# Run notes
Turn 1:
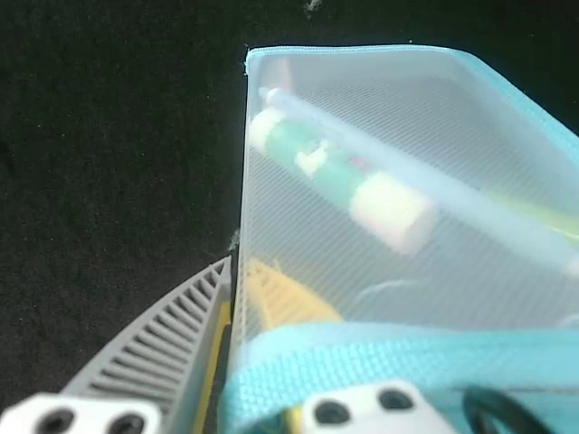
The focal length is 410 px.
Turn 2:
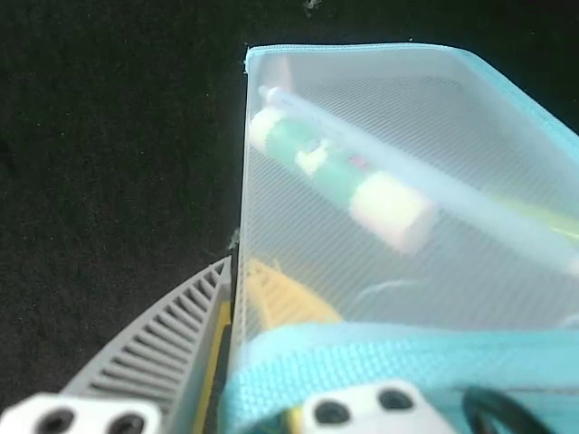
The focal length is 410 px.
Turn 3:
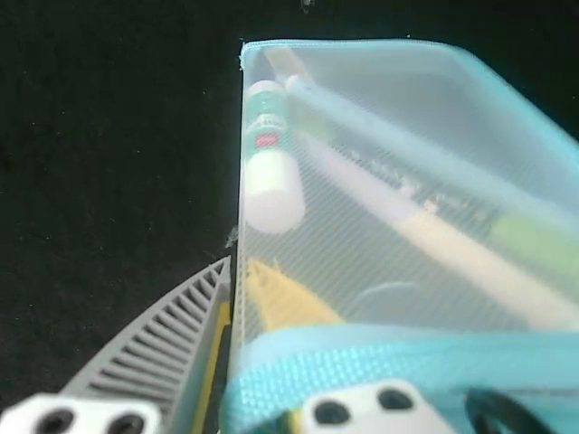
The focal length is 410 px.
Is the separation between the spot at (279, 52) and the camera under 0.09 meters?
Nope.

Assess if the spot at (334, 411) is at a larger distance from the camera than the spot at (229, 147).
Nope.

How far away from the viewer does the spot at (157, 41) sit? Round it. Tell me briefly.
Close to 0.23 meters.

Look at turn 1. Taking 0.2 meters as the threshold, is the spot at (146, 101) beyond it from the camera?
Yep.

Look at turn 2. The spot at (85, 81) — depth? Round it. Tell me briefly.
It's roughly 0.24 meters from the lens.

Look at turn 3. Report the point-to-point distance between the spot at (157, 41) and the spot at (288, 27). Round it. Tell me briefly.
Best guess: 0.07 meters.

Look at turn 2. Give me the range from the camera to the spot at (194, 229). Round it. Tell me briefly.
0.25 meters, roughly.

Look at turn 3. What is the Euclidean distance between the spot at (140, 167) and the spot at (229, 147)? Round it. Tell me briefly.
~0.05 meters

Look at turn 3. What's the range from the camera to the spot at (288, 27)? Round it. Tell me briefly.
About 0.23 meters.

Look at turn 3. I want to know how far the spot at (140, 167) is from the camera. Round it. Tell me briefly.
About 0.24 meters from the camera.

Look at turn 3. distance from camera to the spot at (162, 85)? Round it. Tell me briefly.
About 0.24 meters from the camera.

